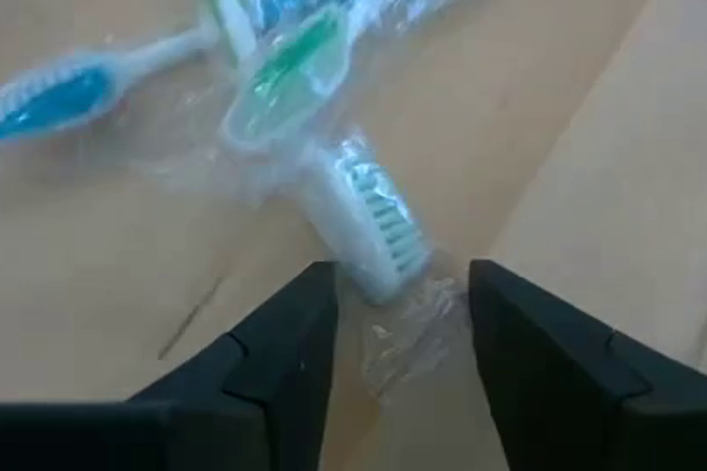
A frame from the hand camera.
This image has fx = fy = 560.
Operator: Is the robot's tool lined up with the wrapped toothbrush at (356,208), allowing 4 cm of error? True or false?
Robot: True
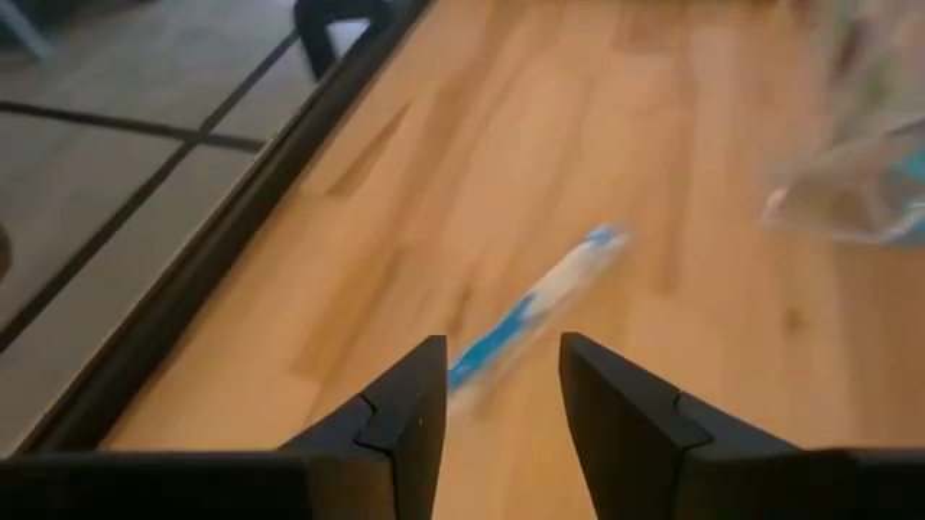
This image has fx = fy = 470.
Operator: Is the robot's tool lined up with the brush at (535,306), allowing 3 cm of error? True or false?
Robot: False
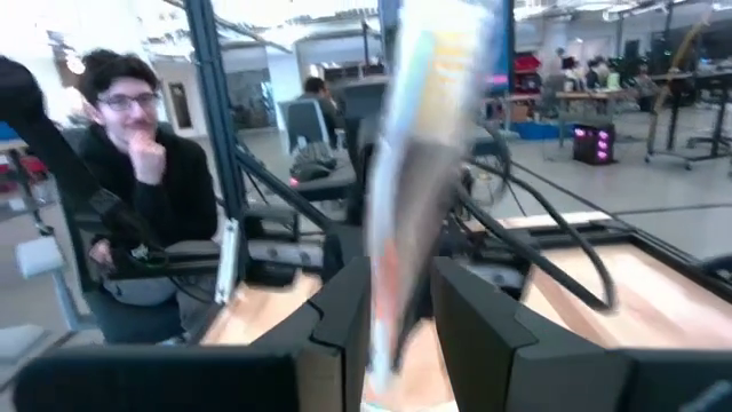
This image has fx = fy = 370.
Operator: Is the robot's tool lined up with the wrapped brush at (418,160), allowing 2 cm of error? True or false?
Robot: False
